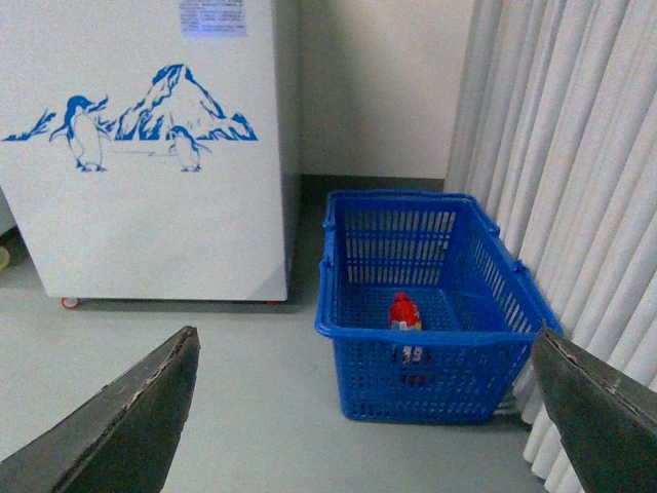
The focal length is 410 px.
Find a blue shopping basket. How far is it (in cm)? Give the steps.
Pixel: (430, 371)
Endpoints: (318, 302), (553, 313)
Apparent size = sqrt((553 - 318)**2 + (313 - 302)**2) = 235 px
Real size ~ 33.8 cm
Depth = focal length * real size / apparent size = 410 * 33.8 / 235 = 59.0 cm
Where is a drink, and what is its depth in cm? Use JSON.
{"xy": [406, 312], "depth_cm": 86.4}
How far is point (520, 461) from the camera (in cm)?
65.3
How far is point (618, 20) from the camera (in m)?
0.452
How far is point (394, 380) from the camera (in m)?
0.658
